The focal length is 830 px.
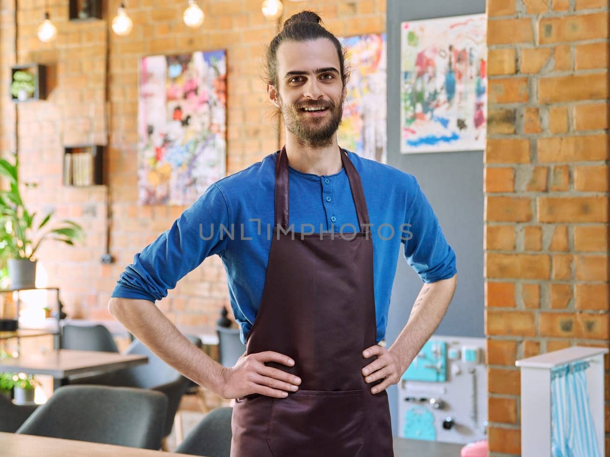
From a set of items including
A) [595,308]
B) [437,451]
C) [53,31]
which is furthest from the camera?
[53,31]

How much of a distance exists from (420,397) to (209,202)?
6.85 feet

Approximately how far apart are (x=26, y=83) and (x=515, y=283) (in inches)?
210

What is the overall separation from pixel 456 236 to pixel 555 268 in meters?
1.13

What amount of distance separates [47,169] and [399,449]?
15.5 ft

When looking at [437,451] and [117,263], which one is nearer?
[437,451]

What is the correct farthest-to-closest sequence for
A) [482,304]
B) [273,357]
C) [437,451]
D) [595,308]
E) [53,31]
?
[53,31]
[482,304]
[437,451]
[595,308]
[273,357]

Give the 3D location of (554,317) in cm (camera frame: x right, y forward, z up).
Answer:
(72, 241, -26)

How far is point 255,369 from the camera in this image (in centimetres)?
152

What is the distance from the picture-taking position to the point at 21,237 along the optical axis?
483cm

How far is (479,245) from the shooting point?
137 inches

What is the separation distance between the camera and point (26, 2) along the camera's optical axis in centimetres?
684

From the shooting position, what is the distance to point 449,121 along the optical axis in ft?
11.6

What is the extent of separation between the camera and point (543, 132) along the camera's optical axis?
2.41 meters

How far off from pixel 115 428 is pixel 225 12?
4003 mm

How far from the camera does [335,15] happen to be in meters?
5.66

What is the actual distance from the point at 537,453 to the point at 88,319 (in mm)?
5054

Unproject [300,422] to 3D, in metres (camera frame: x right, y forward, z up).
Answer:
(-0.01, 1.50, -0.35)

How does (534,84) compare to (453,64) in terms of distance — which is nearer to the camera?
(534,84)

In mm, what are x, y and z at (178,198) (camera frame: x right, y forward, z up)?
(-935, 6121, 220)

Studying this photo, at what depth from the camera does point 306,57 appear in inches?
61.6

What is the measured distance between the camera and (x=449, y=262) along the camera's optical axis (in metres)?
1.80
